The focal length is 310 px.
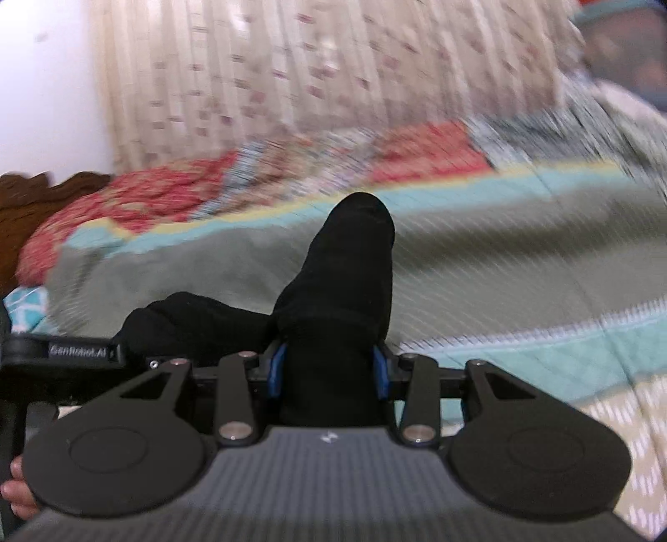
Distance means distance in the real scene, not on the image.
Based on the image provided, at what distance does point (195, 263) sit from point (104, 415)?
0.608m

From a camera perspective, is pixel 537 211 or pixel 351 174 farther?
pixel 351 174

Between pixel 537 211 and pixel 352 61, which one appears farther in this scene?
pixel 352 61

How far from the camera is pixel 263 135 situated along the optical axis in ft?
3.915

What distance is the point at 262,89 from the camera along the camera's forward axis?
42.75 inches

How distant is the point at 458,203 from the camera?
1.458 feet

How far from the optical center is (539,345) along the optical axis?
0.263m

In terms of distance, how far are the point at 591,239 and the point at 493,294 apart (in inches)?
8.17

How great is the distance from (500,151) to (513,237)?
30.7cm

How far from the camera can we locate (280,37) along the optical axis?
0.960m

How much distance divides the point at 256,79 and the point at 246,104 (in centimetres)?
11.7

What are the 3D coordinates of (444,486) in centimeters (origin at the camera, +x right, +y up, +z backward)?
(1.9, -3.7, -4.0)

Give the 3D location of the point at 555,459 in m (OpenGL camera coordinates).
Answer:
(0.043, -0.037, -0.039)

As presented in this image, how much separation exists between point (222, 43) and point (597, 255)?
4.535ft

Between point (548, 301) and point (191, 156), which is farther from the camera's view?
point (191, 156)

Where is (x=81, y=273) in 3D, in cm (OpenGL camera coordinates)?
(-70.9, -2.1, -69.6)

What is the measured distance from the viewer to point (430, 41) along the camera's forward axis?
0.894 m

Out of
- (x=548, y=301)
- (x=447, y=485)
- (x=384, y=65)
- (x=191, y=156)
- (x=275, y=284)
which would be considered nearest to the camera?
(x=447, y=485)

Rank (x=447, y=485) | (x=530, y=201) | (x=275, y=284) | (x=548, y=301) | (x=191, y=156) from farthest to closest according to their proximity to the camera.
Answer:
(x=191, y=156), (x=275, y=284), (x=530, y=201), (x=548, y=301), (x=447, y=485)

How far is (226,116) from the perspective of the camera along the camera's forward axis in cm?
116.7

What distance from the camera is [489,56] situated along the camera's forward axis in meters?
0.870

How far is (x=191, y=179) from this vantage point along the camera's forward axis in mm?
1018

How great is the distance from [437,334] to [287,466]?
1.032 feet
